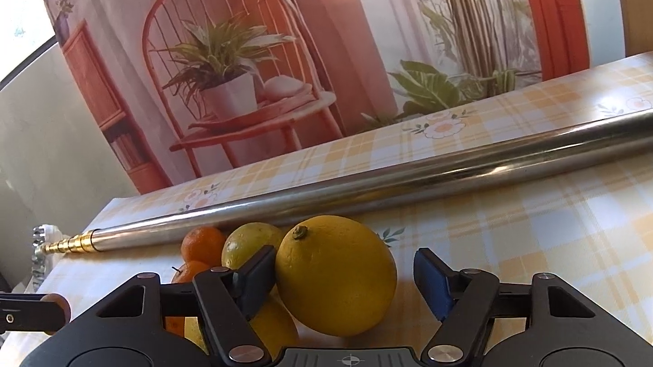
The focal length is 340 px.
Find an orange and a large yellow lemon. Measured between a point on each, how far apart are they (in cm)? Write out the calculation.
Orange: pixel (203, 244), depth: about 23.4 cm
Large yellow lemon: pixel (335, 273), depth: about 11.8 cm
Difference in the image plane: about 10.3 cm
Depth difference = 23.4 - 11.8 = 11.6 cm
Straight-line distance = sqrt(difference in the image plane^2 + depth difference^2) = sqrt(10.3^2 + 11.6^2) = 15.5 cm
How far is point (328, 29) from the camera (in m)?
0.58
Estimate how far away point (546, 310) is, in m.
0.07
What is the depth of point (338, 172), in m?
0.31
